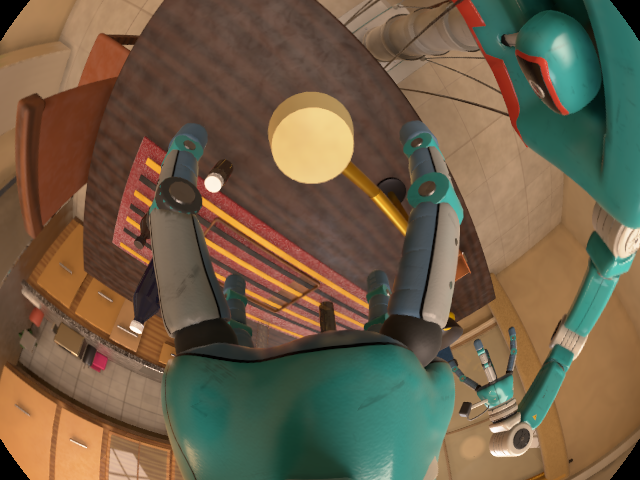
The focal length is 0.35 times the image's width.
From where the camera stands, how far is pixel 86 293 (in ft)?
3.660

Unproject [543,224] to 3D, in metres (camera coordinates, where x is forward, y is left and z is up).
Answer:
(1.796, -2.714, 0.188)

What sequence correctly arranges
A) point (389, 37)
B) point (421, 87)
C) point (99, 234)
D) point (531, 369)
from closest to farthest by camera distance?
point (389, 37)
point (99, 234)
point (421, 87)
point (531, 369)

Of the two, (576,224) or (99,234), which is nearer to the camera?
(99,234)

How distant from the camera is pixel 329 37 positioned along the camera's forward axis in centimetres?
32.1

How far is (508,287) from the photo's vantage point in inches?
82.97

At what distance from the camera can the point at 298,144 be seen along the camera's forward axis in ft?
0.569

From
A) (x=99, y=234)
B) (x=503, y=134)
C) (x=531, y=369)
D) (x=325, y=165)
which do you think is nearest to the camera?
(x=325, y=165)

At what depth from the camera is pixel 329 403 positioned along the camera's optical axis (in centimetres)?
2.6

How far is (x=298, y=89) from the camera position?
0.394 metres

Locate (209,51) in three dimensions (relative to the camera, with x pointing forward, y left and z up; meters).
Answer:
(0.311, 0.226, 0.386)

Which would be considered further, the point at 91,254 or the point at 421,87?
the point at 421,87

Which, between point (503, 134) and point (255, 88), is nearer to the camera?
point (255, 88)

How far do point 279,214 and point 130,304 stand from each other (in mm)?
1847

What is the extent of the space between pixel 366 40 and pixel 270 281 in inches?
40.20

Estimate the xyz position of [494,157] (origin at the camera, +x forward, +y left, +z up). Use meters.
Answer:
(1.289, -1.328, 0.628)

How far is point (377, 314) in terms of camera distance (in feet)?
0.402

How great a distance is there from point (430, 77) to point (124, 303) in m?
2.773

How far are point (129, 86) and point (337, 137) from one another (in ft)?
1.837

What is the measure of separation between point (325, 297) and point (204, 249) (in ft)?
2.674

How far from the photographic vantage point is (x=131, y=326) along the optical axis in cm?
38.6

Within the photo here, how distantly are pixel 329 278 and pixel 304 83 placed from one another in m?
0.600

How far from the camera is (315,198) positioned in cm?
57.5
